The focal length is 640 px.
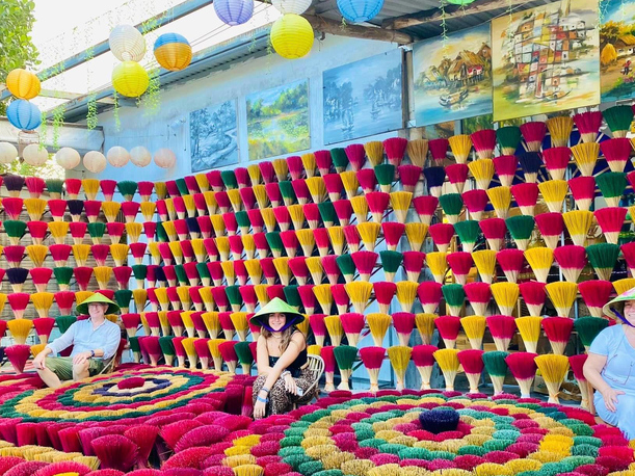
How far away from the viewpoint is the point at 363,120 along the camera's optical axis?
5943 millimetres

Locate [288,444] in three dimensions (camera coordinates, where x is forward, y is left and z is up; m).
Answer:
(2.64, 0.12, -0.85)

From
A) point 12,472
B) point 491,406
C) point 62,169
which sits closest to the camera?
point 12,472

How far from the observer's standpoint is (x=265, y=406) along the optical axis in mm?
3710

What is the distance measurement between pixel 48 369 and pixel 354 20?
325cm

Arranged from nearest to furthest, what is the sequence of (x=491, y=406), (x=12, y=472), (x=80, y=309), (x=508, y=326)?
(x=12, y=472), (x=491, y=406), (x=508, y=326), (x=80, y=309)

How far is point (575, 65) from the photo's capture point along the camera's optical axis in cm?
425

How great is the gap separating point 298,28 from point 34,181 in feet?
13.6

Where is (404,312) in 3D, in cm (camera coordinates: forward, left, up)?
(449, -62, -53)

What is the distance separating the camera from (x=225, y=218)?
238 inches

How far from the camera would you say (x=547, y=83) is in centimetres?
439

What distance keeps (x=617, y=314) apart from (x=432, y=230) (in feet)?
5.31

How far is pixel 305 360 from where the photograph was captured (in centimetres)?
402

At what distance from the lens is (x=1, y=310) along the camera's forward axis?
5.75m

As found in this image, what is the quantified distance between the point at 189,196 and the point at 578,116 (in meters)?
3.86

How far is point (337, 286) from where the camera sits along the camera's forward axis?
4.79m

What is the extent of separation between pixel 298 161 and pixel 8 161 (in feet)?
14.7

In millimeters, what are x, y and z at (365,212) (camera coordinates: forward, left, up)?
(4971, -375, 199)

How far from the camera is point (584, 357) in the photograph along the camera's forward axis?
3.55 metres

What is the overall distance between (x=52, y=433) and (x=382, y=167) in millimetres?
2957

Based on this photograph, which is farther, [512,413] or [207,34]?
[207,34]

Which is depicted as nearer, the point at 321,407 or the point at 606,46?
the point at 321,407

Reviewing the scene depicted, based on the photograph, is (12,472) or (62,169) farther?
(62,169)
